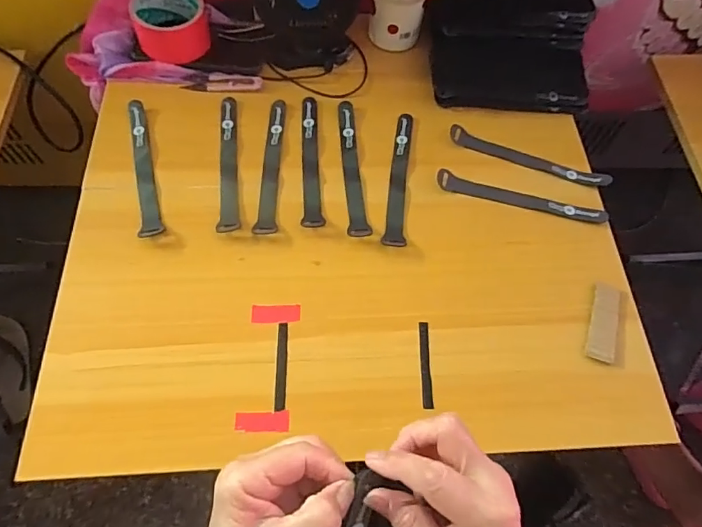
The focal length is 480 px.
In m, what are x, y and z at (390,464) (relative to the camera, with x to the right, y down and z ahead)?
(0.023, 0.118, 0.281)

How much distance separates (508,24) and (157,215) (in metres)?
0.575

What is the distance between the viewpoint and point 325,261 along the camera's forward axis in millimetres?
511

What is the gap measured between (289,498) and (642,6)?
80.0 cm

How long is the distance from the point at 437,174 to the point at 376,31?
23.5 centimetres

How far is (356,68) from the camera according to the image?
2.095 feet

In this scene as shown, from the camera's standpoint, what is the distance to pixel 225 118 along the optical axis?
59.2 centimetres

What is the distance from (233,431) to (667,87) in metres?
0.750

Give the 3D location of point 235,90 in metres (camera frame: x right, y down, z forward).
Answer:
(-0.147, -0.220, 0.611)

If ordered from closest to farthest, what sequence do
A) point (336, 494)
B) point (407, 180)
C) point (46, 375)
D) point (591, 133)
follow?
1. point (336, 494)
2. point (46, 375)
3. point (407, 180)
4. point (591, 133)

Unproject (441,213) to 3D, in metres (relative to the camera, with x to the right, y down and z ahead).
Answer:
(0.101, -0.056, 0.533)

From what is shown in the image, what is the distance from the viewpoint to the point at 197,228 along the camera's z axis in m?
0.523

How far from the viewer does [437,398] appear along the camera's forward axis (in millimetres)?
484

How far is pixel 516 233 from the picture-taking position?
0.524m

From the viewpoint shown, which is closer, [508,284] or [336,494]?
[336,494]

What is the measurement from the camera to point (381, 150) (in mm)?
580

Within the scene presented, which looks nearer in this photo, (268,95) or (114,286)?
(114,286)

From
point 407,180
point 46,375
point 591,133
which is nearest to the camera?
point 46,375

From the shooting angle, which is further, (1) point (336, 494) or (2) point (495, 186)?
(2) point (495, 186)

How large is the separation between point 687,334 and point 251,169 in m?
1.160

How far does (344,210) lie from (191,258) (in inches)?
6.80

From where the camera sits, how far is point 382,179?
0.560m

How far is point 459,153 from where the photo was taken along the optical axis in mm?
579
